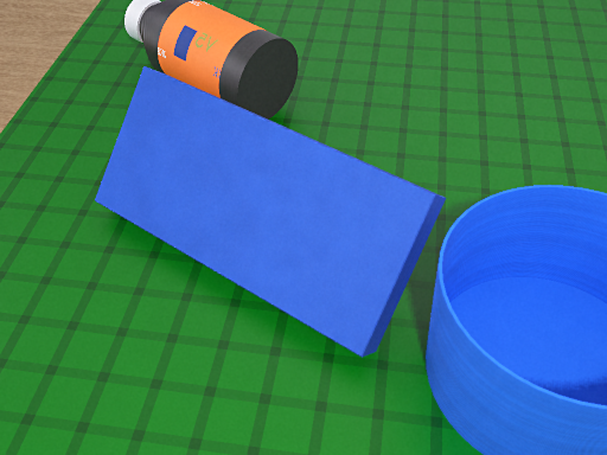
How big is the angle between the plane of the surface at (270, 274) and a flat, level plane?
48°
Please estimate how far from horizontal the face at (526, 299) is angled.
0°
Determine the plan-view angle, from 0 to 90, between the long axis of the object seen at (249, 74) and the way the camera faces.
48°
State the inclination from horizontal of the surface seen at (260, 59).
90°
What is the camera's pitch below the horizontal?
46°
